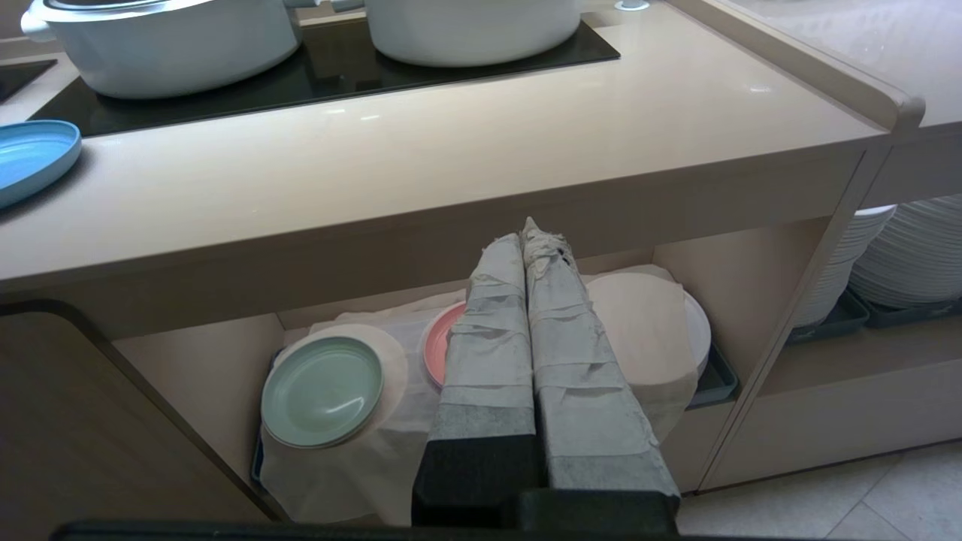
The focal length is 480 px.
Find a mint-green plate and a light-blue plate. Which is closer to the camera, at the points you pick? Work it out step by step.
Mint-green plate: pixel (325, 384), depth ≈ 76.4 cm
Light-blue plate: pixel (41, 141), depth ≈ 55.5 cm
Compare the depths: 55.5 < 76.4
Closer: light-blue plate
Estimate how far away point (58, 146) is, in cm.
54.2
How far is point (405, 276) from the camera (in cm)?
45.9
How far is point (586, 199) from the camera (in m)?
0.433
